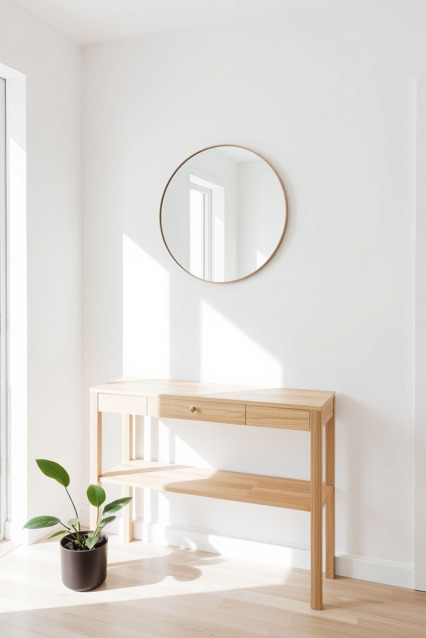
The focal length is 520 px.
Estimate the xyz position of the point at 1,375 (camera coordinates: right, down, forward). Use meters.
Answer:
(-1.05, 0.28, 2.59)

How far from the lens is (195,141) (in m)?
2.62

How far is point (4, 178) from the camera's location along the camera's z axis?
2.59m

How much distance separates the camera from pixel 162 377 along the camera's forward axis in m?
2.73

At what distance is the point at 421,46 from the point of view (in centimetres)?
221

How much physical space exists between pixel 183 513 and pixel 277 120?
1990 mm

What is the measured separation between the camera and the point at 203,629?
6.44 feet

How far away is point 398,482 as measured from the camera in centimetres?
230

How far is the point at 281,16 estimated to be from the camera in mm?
2436

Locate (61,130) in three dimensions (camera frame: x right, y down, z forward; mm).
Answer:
(-798, -995, 2754)

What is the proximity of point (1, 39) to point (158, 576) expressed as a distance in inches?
99.2

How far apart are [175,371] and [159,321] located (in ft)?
0.91

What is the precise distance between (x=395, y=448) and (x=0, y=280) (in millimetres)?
2015

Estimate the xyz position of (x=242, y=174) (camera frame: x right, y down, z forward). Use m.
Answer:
(0.14, -0.69, 2.52)

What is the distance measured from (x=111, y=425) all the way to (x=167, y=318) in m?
0.68

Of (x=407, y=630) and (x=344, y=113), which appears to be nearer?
(x=407, y=630)

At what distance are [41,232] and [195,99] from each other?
1.02m

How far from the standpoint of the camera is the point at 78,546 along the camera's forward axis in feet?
7.36

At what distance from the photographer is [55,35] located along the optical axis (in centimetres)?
269

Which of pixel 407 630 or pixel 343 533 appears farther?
pixel 343 533
